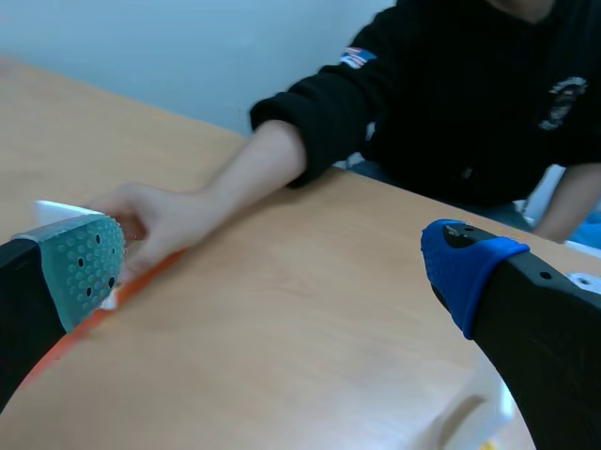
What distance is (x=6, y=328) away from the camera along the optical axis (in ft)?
0.246

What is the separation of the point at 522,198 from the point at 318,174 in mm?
460

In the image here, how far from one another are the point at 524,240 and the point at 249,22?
80.2 cm

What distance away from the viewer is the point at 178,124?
26.25 inches

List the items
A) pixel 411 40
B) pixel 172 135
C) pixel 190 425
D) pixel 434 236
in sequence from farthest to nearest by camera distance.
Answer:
1. pixel 172 135
2. pixel 411 40
3. pixel 190 425
4. pixel 434 236

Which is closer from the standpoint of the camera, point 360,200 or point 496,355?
point 496,355

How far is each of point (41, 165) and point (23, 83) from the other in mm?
350

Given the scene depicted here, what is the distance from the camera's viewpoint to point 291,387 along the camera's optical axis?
1.001ft

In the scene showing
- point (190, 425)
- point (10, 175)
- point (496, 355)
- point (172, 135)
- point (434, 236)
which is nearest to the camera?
point (496, 355)

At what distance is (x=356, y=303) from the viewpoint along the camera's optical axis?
38.8 centimetres

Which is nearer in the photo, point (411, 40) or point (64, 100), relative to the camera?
point (411, 40)

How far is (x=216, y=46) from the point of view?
94.1 centimetres

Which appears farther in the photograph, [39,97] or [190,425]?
[39,97]

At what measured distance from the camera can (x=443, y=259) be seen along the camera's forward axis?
103 mm

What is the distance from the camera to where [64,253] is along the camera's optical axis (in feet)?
0.285

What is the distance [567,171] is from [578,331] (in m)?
0.737

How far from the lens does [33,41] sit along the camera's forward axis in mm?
855

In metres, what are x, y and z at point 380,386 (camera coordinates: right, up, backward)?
(0.064, -0.142, -0.317)

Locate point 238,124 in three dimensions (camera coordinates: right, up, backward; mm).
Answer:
(-200, 294, -1089)

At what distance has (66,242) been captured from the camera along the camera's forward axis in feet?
0.285

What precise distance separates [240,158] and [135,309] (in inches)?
7.90

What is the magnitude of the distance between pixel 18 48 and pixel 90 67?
0.149 metres

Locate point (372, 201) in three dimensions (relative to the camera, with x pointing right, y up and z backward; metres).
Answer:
(0.098, 0.033, -0.550)
